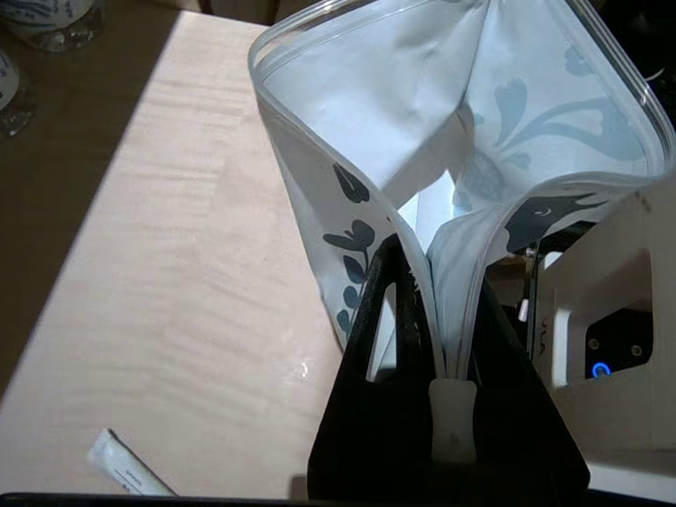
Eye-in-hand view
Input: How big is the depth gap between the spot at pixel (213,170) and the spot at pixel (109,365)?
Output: From the camera, the spot at pixel (213,170) is more distant than the spot at pixel (109,365) by 46 mm.
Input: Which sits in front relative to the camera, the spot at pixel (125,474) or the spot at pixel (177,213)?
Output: Of the spot at pixel (125,474) and the spot at pixel (177,213), the one in front from the camera's view is the spot at pixel (125,474).
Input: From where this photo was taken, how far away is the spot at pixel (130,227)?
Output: The range from the camera to the spot at pixel (130,227) is 325 mm.
